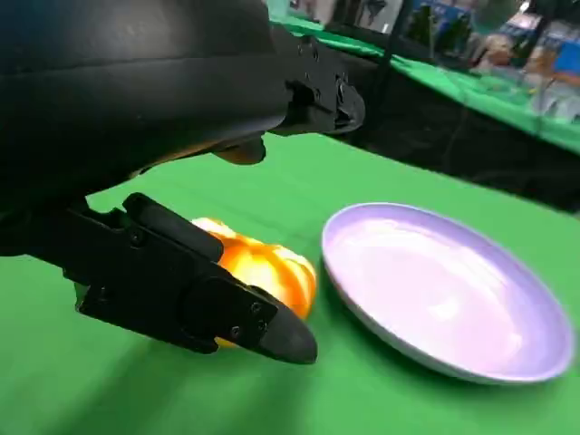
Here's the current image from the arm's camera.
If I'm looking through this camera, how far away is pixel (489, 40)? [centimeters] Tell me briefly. The estimated depth of pixel (489, 40) from the camera is 158.5 centimeters.
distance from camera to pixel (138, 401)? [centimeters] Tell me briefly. Pixel (138, 401) is at a depth of 17.5 centimeters.
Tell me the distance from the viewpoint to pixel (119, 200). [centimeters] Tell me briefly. In this image, the depth of pixel (119, 200) is roughly 31.4 centimeters.
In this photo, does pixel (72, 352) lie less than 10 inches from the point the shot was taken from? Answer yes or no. Yes
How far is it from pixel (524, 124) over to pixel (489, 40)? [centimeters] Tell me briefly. In the real scene, pixel (524, 124) and pixel (489, 40) are separated by 96.8 centimeters, point to point.
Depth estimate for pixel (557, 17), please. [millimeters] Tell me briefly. Looking through the camera, pixel (557, 17) is about 1997 millimeters away.
